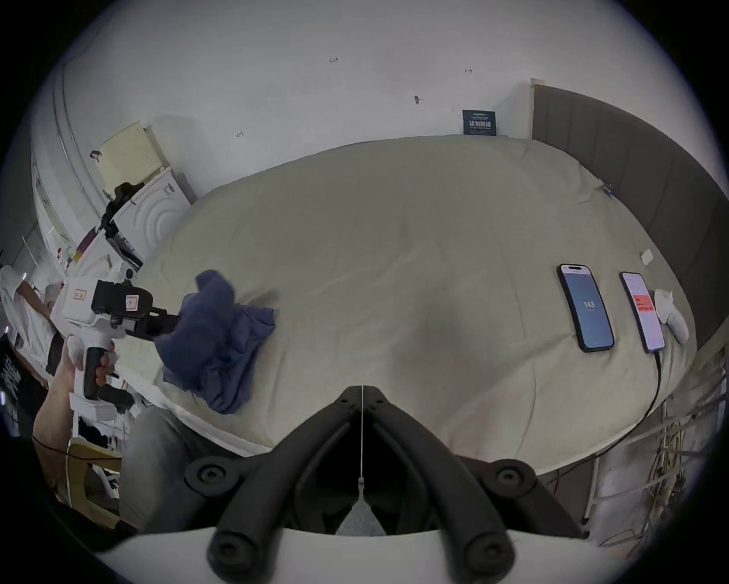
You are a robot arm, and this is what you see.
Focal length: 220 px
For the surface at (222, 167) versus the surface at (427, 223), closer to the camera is the surface at (427, 223).
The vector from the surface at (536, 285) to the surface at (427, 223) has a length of 21.9cm.
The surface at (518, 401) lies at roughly 18.1cm from the camera.
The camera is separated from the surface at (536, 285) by 25.4cm.
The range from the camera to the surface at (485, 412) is 18.7cm.
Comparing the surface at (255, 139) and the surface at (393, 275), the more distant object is the surface at (255, 139).
